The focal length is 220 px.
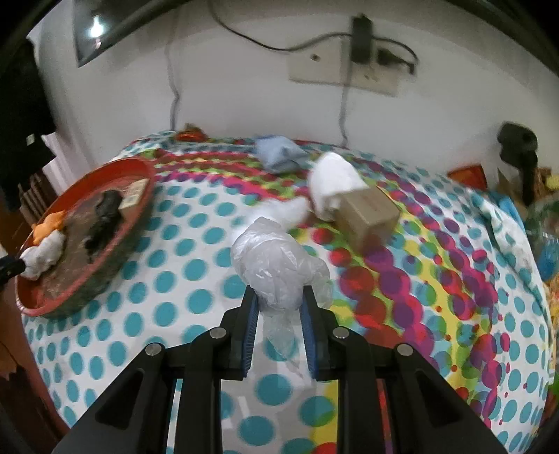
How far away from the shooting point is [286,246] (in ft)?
0.384

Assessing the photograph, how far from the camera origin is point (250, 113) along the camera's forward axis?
350mm

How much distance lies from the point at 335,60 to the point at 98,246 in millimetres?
405

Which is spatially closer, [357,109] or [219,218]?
[219,218]

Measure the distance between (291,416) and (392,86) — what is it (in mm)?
403

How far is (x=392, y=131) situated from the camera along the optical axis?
0.287m

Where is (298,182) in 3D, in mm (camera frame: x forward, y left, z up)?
(277, -26, 73)

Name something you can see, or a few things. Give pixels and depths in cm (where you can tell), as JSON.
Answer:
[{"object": "brown cardboard box", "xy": [370, 213], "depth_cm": 16.9}, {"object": "crumpled clear plastic bag", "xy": [276, 258]}, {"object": "blue cloth", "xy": [280, 156], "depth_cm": 25.6}, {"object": "tray", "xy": [136, 170], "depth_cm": 31.4}, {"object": "dotted cloth", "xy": [196, 301], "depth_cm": 17.1}]

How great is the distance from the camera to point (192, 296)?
174 millimetres

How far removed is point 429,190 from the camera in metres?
0.262

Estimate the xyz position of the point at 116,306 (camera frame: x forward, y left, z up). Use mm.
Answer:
(162, 163, -69)

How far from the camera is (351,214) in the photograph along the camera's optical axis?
18.1 centimetres

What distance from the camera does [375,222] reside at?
0.163m

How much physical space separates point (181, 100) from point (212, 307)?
1.416 ft

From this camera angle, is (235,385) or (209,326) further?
(209,326)

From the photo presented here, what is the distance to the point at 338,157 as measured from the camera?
0.228 m

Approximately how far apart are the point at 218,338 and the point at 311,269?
6.5cm

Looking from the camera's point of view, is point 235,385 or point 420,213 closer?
point 235,385
